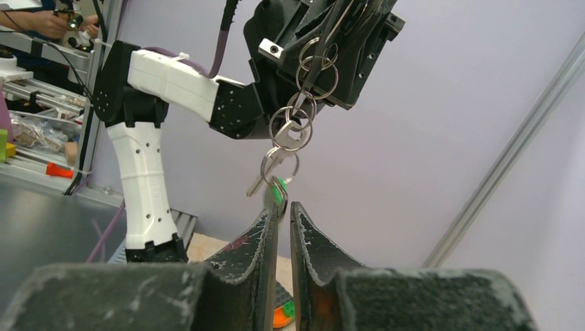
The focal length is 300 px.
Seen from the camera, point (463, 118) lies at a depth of 76.4 cm.
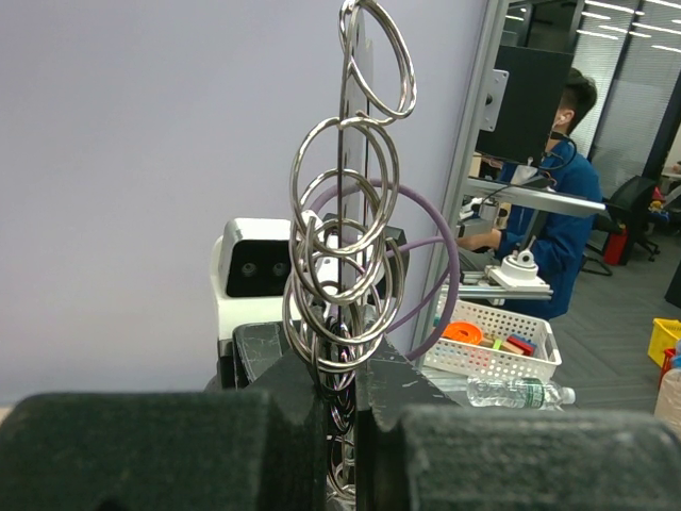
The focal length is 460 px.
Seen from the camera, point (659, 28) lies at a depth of 394.1 cm.
